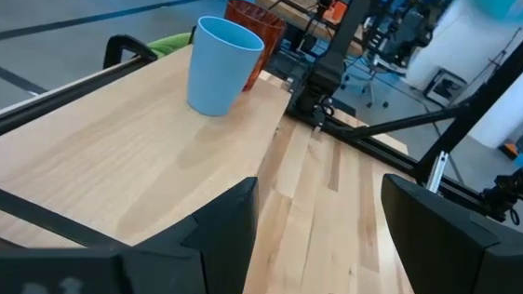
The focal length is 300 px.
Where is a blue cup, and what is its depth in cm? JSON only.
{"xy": [227, 45], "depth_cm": 32.1}
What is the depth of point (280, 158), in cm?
64.0
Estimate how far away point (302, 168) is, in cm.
64.9
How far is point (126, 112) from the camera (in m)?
0.32
